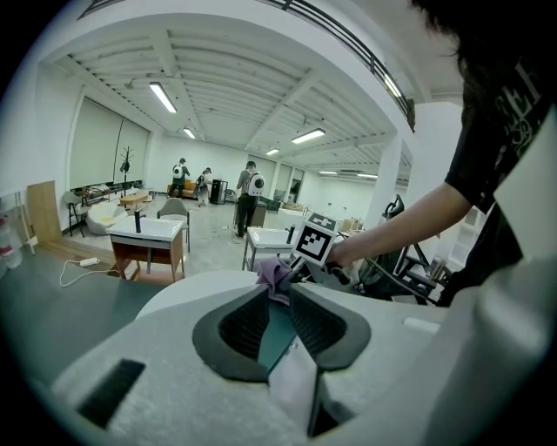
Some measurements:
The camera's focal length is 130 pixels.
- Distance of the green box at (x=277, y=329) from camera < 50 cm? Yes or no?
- yes
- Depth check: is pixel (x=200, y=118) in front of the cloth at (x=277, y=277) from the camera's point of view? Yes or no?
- no
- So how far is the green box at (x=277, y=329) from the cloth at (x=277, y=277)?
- roughly 113 mm
